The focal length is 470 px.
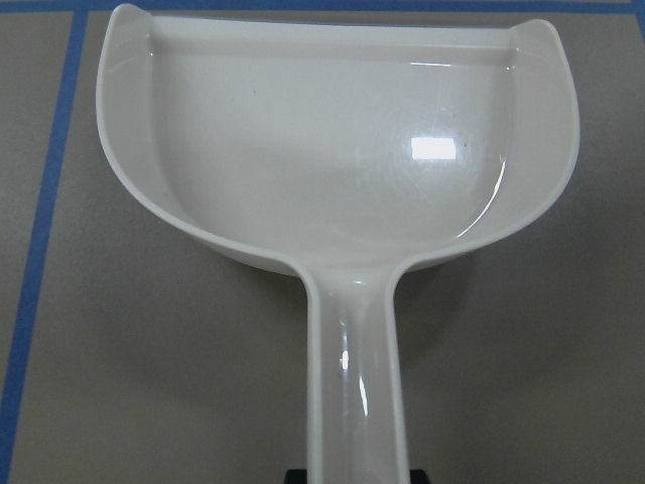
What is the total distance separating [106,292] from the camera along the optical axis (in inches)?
9.84

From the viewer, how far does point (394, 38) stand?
261mm

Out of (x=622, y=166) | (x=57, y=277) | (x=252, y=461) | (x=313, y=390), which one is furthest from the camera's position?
(x=622, y=166)

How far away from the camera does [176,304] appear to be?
24.9cm

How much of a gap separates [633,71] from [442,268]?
0.651 ft

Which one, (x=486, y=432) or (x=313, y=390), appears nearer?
(x=313, y=390)

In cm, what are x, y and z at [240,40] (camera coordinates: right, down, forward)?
(-4.5, -11.2, 25.7)

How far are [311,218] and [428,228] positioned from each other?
61 mm

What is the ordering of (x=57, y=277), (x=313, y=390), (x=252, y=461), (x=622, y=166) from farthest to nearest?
(x=622, y=166), (x=57, y=277), (x=252, y=461), (x=313, y=390)

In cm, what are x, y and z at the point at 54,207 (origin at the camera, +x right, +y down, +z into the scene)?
(-15.1, -2.1, 26.4)

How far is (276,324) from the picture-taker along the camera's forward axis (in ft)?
0.813

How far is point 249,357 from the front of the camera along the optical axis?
24.2 centimetres

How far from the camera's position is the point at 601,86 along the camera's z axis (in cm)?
30.6

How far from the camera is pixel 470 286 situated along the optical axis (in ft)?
0.847

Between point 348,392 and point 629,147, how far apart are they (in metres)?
0.253

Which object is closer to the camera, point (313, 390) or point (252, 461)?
point (313, 390)

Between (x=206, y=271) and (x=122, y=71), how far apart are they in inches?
4.23

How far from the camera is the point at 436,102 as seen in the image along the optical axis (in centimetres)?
26.2

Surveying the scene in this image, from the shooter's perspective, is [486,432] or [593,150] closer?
[486,432]

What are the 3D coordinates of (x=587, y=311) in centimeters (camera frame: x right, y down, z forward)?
(14.5, 3.6, 25.7)

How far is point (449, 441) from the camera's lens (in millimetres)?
232

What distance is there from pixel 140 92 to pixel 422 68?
5.98 inches

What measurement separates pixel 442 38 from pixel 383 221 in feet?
0.357
